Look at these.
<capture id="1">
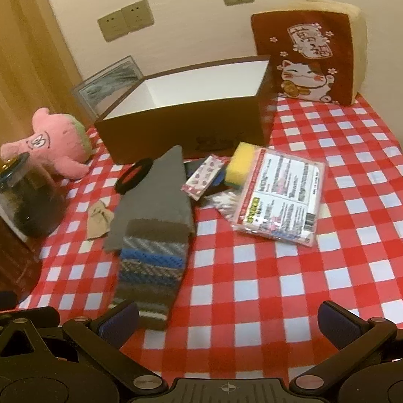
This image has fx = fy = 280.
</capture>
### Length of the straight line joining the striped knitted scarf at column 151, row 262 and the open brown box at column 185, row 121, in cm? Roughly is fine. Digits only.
26

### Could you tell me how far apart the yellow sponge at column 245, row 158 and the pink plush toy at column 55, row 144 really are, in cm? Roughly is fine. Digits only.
45

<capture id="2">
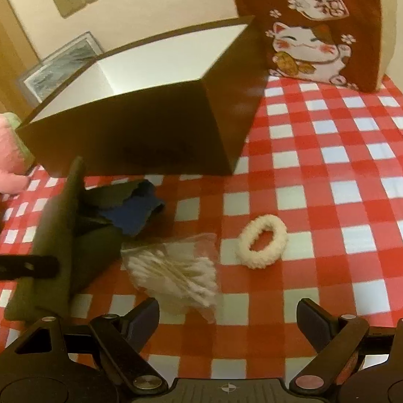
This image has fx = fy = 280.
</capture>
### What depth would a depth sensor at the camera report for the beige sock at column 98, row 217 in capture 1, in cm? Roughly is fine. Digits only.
44

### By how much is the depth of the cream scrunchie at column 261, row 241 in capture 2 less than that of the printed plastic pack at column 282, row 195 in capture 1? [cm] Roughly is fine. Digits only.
12

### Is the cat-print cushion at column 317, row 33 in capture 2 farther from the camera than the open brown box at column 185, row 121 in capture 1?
nope

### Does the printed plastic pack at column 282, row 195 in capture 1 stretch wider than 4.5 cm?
yep

